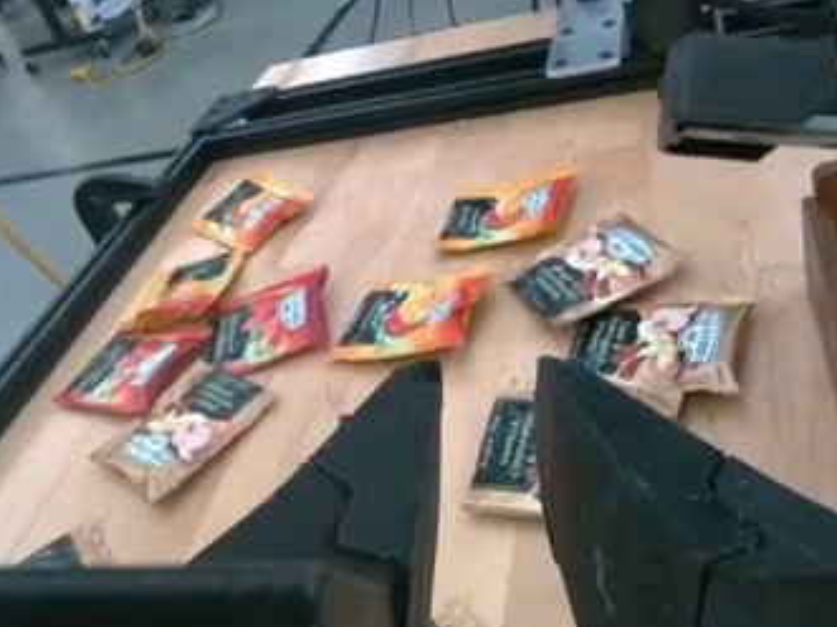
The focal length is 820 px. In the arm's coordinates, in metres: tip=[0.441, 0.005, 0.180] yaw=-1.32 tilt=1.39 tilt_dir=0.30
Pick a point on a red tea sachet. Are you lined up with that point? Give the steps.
Red tea sachet: pixel (274, 322)
Spot straight below the gripper: below the picture
Offset right in the picture ≈ -0.131 m
Offset up in the picture ≈ 0.278 m
Picture right, in the arm's axes = (cos(yaw), sin(yaw)) = (cos(-1.32), sin(-1.32)) = (0.248, -0.969)
Picture up, in the arm's axes = (-sin(yaw), cos(yaw)) = (0.969, 0.248)
Move = offset right · picture right + offset up · picture up = -0.131 · (0.248, -0.969) + 0.278 · (0.969, 0.248) = (0.237, 0.196) m
New position = tip + move = (0.441, 0.005) + (0.237, 0.196) = (0.678, 0.201) m
Distance to move = √(0.237² + 0.196²) = 0.308 m
Lined up (within 0.02 m)? 0.308 ≥ 0.02, so no
